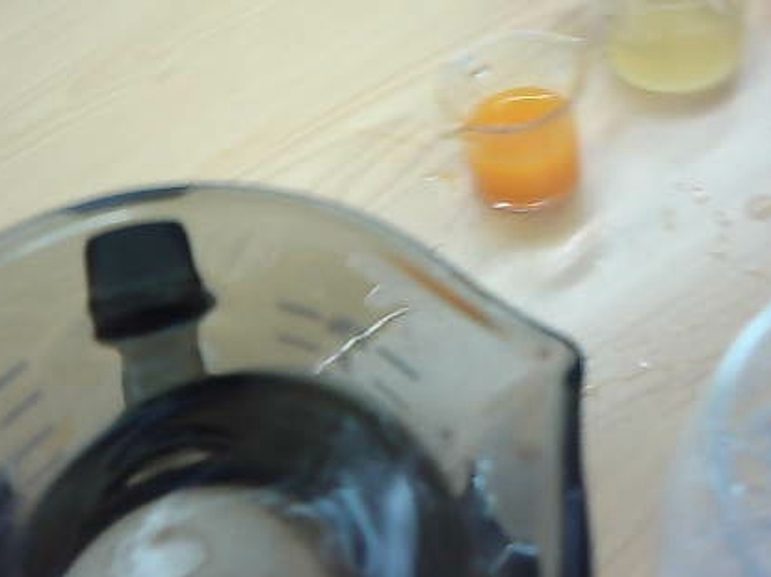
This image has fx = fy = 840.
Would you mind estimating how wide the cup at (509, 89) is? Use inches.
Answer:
2.1
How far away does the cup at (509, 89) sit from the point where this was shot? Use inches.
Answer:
15.0
